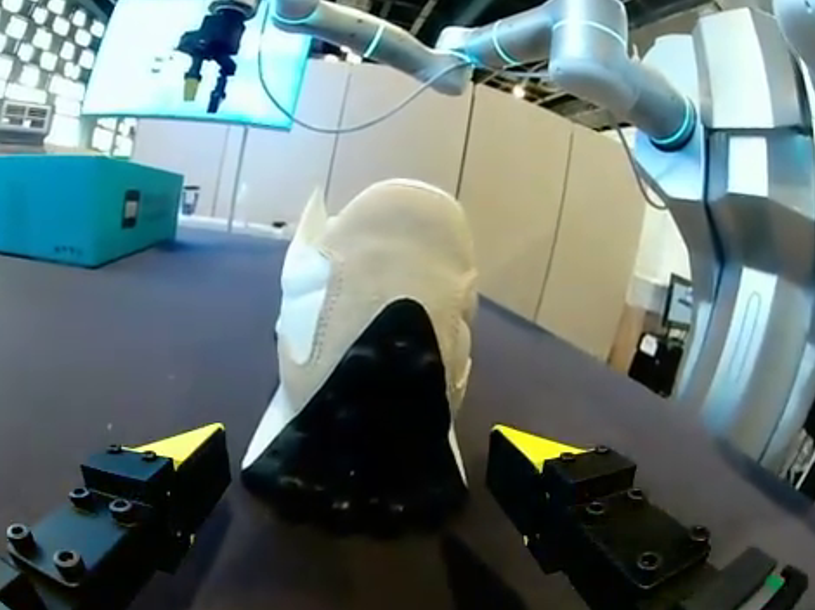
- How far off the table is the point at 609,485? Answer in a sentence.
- Its height is 0.064 meters.
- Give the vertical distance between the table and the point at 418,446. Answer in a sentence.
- Its height is 0.040 meters.
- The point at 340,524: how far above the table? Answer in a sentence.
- Its height is 0.000 meters.
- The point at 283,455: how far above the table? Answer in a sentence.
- It's 0.024 meters up.
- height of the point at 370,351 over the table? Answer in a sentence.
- Its height is 0.072 meters.
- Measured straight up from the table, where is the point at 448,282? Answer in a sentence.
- It's 0.094 meters up.
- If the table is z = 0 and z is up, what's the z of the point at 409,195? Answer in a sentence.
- Its height is 0.118 meters.
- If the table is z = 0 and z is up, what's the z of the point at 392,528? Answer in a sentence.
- Its height is 0.000 meters.
